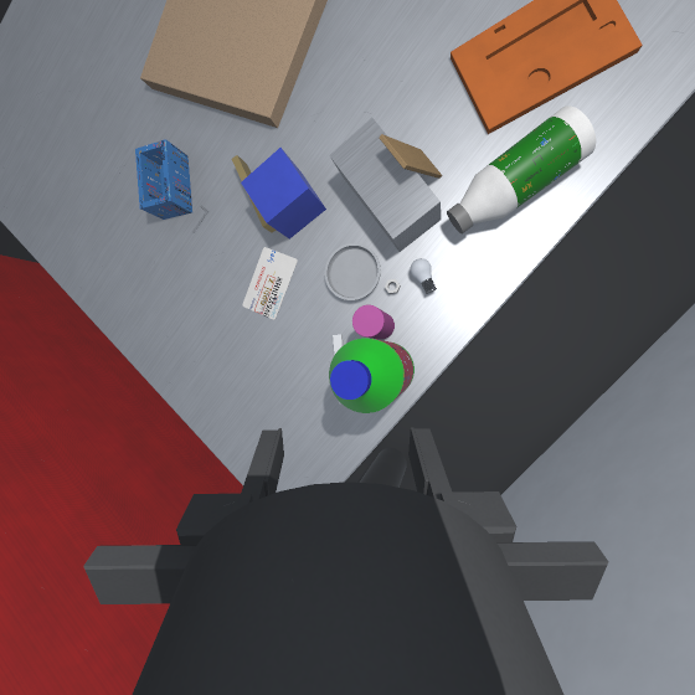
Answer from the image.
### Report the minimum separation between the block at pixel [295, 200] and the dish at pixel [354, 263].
5.6 centimeters

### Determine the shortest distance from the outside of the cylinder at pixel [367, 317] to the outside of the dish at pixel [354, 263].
2.3 centimeters

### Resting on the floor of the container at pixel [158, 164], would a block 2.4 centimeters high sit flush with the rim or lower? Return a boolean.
true

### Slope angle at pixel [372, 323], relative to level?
0 degrees

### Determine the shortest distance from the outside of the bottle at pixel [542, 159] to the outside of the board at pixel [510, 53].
3.1 centimeters

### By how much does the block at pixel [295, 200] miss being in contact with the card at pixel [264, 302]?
2.1 centimeters

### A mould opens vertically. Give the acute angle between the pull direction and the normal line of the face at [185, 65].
0 degrees

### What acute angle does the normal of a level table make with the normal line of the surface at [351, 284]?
0 degrees

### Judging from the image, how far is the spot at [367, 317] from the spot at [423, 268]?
9.5 centimeters

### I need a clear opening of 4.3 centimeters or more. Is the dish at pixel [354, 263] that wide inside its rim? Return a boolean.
true

